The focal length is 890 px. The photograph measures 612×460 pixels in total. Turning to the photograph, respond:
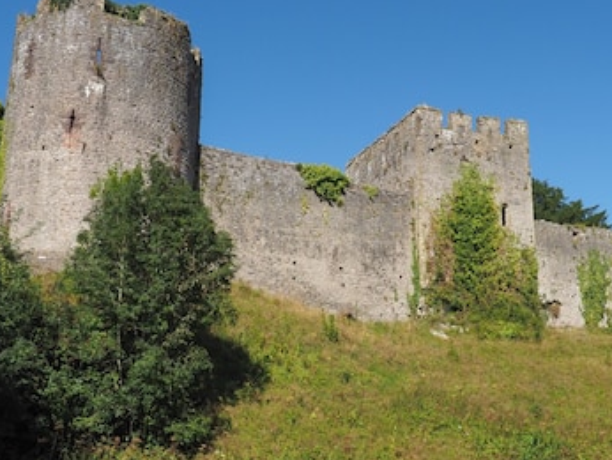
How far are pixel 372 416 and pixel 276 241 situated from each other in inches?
376

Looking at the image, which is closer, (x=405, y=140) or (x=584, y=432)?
(x=584, y=432)

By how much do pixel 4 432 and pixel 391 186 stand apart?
56.3 feet

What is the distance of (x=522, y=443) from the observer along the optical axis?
50.9 feet

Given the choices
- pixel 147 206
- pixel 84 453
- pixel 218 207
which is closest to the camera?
pixel 84 453

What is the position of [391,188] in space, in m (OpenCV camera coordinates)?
(2.76, -1.33, 28.60)

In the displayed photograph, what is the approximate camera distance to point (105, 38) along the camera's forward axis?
73.8ft

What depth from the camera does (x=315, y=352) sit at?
66.3ft

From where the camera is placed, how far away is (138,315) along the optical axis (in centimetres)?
1509

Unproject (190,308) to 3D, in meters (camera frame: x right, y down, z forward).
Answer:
(-1.99, 1.36, 15.70)

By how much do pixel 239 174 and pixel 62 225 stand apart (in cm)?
591

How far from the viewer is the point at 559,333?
1081 inches

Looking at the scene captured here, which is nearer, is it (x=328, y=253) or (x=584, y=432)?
(x=584, y=432)

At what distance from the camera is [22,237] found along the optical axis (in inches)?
824

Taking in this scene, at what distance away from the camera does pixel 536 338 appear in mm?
25763

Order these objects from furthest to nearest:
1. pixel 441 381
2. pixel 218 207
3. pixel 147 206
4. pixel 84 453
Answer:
pixel 218 207, pixel 441 381, pixel 147 206, pixel 84 453

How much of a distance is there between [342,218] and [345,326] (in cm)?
410

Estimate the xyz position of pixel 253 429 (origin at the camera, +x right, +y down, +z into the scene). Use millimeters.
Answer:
(-899, 3476, 15728)

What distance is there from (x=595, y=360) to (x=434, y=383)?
6.66m

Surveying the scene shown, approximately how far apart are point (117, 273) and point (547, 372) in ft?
36.3

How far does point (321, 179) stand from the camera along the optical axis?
2635 cm

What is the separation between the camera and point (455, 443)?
50.7 ft

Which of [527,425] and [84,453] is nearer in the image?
[84,453]
